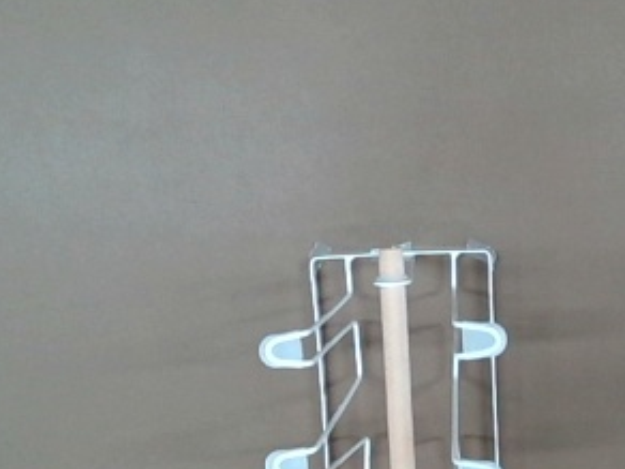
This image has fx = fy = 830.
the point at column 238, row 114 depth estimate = 62.5 cm
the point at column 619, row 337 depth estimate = 59.3 cm
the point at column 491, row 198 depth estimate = 60.2 cm
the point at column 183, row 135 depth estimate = 63.1 cm
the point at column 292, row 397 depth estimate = 62.9 cm
